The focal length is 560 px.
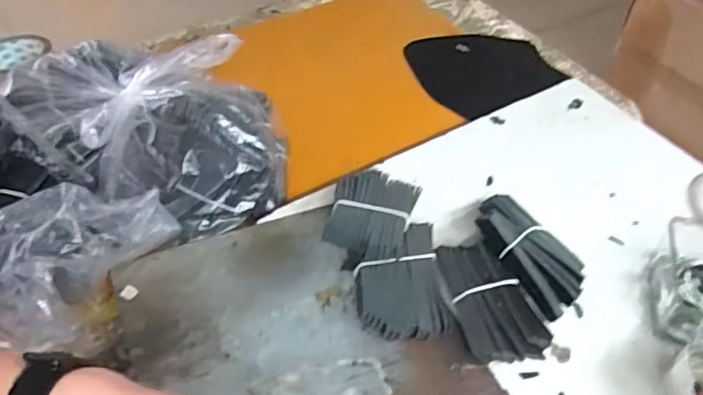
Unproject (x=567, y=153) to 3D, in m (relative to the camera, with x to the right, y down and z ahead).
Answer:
(0.237, -0.048, 0.612)

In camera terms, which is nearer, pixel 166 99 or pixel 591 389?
pixel 591 389

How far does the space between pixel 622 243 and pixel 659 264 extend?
1.49 inches

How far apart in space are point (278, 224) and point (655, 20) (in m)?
1.364

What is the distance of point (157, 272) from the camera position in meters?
0.497

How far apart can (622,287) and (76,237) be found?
0.460 meters

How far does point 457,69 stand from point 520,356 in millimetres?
532

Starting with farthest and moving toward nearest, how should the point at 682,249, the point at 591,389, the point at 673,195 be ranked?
the point at 673,195
the point at 682,249
the point at 591,389

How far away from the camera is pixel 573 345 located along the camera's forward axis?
462 millimetres

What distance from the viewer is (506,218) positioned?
50.0cm

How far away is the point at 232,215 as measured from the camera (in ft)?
1.882

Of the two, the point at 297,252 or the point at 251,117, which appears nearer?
the point at 297,252

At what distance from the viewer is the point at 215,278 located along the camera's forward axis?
49.4 cm

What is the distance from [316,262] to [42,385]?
276 mm

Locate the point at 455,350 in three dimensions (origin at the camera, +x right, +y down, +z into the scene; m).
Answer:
(0.084, 0.123, 0.452)

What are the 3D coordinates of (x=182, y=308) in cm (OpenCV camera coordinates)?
(-14.1, 9.3, 47.2)

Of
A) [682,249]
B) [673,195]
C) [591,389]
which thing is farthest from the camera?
[673,195]

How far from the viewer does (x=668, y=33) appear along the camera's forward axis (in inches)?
56.60

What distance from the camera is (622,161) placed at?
1.974ft

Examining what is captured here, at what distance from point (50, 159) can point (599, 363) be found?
553 mm

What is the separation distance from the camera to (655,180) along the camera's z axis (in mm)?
576

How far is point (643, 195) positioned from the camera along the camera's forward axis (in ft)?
1.861
